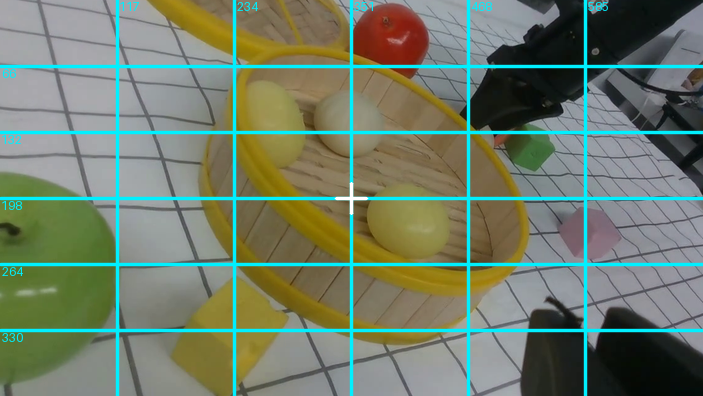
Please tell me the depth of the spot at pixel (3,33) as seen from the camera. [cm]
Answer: 35.7
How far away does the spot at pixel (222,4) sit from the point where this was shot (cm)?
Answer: 47.5
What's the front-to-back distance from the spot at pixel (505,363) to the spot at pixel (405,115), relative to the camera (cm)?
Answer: 8.5
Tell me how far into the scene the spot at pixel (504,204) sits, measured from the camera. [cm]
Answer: 41.6
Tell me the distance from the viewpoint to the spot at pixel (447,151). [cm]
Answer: 46.5
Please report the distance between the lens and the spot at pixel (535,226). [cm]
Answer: 52.4
